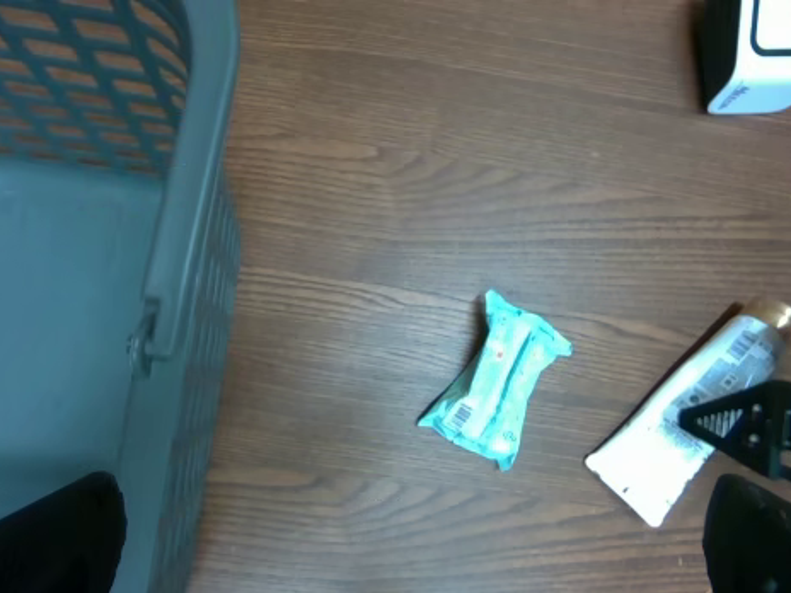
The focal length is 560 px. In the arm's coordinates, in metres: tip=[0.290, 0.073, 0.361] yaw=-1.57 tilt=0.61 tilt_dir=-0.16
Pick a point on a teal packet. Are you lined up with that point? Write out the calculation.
Teal packet: at (478, 411)
Where the gripper would land if it went straight down: (353, 413)
Offset right in the image: about 0.099 m
Offset up in the image: about 0.004 m
Image right, in the arm's axes = (cos(yaw), sin(yaw)) = (cos(-1.57), sin(-1.57)) = (0.001, -1.000)
Image up, in the arm's axes = (-sin(yaw), cos(yaw)) = (1.000, 0.001)
Move = offset right * image right + offset up * image up = 0.099 * (0.001, -1.000) + 0.004 * (1.000, 0.001) = (0.004, -0.099) m
Goal = tip + move = (0.290, 0.073) + (0.004, -0.099) = (0.294, -0.026) m
Length of the move = sqrt(0.004^2 + (-0.099)^2) = 0.099 m
Lined up (within 0.02 m)? 0.099 >= 0.02, so no
